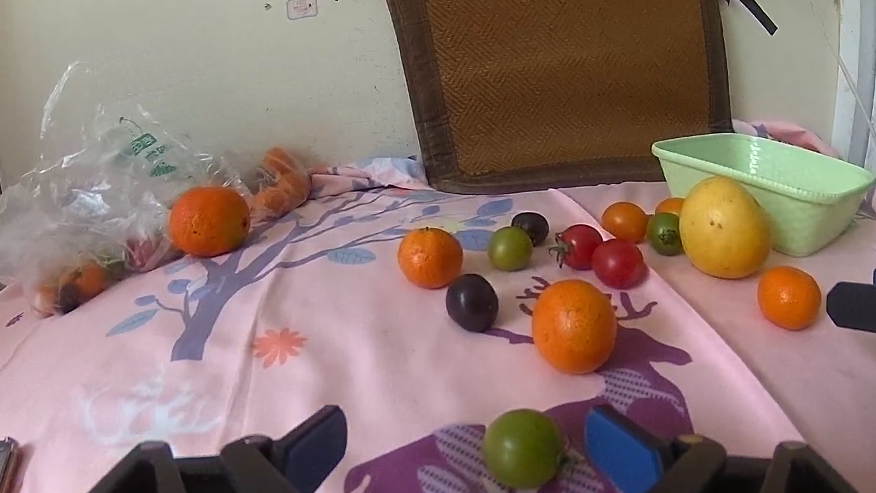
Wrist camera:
(1) Real dimensions only: which is smaller, the big yellow grapefruit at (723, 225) or the green tomato at (525, 446)?
Solution: The green tomato
(2) Going by the photo, to move the pink cloth at (193, 354) to where the green tomato at (525, 446) is, would you go right or left?
Solution: Right
(3) Compared to the pink cloth at (193, 354), which way vertically is the green tomato at (525, 446) in the image, down or up?
Solution: Down
